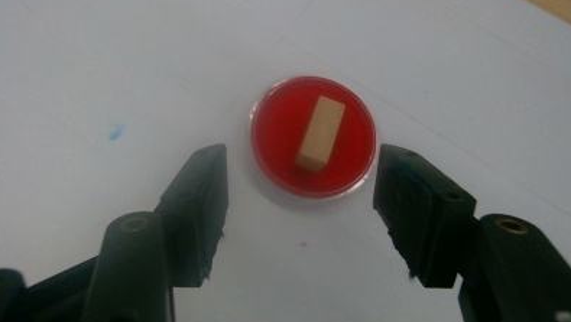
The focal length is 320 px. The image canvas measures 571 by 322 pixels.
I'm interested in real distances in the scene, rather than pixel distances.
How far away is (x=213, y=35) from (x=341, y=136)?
4.38 inches

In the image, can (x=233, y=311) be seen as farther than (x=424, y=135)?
No

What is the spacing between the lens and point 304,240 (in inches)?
7.32

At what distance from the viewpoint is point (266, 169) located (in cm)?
17.9

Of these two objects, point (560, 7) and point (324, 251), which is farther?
point (560, 7)

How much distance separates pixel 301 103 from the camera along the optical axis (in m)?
0.194

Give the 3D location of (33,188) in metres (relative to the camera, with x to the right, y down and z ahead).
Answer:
(-0.142, 0.015, 0.172)

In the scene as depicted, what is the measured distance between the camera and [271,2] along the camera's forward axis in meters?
0.225

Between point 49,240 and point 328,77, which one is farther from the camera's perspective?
point 328,77

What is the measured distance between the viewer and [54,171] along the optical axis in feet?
0.576

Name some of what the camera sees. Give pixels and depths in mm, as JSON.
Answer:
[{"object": "wooden block", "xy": [320, 132], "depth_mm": 164}]

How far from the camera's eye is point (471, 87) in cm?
23.1

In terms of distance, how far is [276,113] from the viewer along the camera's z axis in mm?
189

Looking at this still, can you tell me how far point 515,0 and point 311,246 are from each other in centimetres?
26.1

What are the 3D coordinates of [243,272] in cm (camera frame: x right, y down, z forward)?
(-2.4, 6.3, 17.7)

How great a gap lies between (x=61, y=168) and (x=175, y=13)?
0.406 ft

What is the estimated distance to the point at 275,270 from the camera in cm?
17.9

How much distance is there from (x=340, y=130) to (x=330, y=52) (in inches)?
2.55
